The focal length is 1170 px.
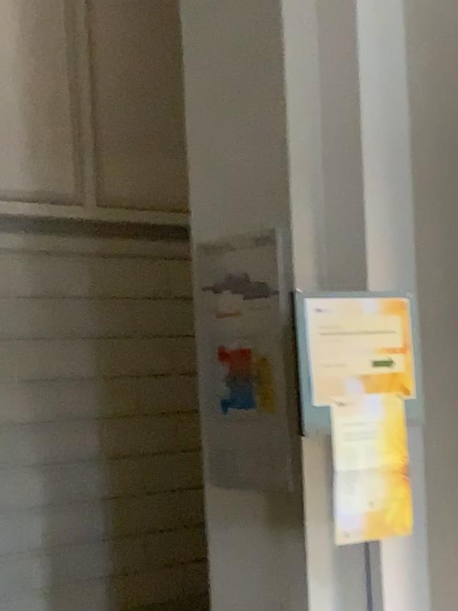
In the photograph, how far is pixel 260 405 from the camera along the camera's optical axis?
4.13 metres

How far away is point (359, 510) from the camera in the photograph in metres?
3.37

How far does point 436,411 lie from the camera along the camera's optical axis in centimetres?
399

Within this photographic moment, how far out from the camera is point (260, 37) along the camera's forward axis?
4.19m

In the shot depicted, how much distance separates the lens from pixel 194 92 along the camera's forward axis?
14.0 ft

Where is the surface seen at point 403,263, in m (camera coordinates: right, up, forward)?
(0.60, 0.14, 4.05)

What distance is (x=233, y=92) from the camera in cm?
422

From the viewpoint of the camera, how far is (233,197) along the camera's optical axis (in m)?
4.22

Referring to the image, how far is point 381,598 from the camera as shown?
12.6 ft

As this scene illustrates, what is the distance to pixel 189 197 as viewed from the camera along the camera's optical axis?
434cm
